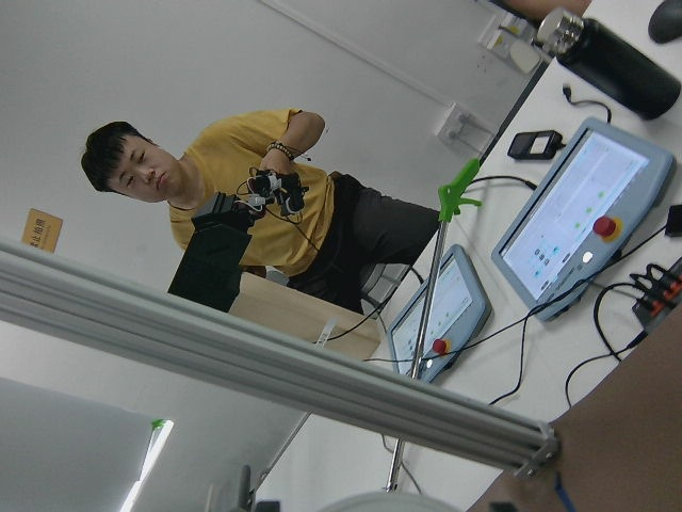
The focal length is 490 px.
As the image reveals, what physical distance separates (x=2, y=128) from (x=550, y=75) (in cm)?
223.4

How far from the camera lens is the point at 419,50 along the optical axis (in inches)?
85.39

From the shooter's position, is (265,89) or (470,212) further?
(265,89)

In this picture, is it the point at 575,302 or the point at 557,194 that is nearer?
the point at 575,302

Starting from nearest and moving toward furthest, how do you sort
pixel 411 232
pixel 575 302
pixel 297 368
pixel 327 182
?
pixel 297 368 → pixel 575 302 → pixel 411 232 → pixel 327 182

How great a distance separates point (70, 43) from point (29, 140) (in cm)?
48.8

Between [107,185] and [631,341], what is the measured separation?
1348 mm

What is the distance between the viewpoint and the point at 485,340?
3.010ft

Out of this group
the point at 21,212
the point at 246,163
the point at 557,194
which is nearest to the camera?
the point at 557,194

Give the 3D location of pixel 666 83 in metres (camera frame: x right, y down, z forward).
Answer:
(0.471, -0.248, 0.712)

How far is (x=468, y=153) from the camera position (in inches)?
95.57

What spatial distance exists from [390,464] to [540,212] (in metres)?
0.598

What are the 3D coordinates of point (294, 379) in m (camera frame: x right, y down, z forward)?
(-0.045, 0.117, 0.462)

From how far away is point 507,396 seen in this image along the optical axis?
81.5 cm

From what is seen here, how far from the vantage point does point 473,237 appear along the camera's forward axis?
3.534 ft

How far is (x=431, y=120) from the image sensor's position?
2.331m

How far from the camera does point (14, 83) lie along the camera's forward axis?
2.065 metres

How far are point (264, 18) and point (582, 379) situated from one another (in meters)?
1.893

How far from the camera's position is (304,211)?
158.0 centimetres

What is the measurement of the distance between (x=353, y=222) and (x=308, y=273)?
0.784ft

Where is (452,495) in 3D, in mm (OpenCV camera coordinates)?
(189, 414, 845)

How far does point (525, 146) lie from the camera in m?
0.989

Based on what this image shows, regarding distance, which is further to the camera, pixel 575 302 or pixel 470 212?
pixel 470 212
